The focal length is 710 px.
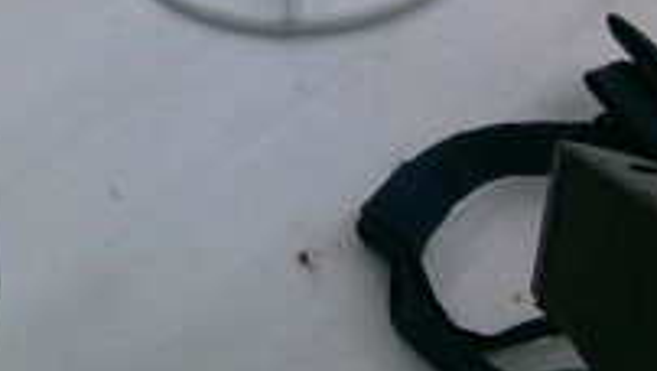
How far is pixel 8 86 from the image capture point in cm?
21.9

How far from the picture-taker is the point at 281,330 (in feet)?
0.588

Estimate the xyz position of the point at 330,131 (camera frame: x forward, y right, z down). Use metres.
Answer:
(0.213, 0.000, -0.016)

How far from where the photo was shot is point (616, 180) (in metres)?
0.093

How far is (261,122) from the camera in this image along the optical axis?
0.703 feet

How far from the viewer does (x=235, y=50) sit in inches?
9.05

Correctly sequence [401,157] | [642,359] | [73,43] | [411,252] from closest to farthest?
1. [642,359]
2. [411,252]
3. [401,157]
4. [73,43]

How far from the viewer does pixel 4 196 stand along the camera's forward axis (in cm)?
19.6

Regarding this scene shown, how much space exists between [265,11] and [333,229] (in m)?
0.087

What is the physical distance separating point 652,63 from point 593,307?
0.361 ft

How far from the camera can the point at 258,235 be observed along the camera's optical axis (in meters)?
0.193

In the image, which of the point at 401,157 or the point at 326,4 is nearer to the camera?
the point at 401,157

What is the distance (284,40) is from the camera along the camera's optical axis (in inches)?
9.17

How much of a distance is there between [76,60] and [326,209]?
100 millimetres

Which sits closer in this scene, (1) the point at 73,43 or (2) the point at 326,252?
(2) the point at 326,252

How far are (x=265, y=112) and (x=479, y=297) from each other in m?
0.081

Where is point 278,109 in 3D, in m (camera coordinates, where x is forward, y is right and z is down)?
(0.217, -0.016, -0.024)
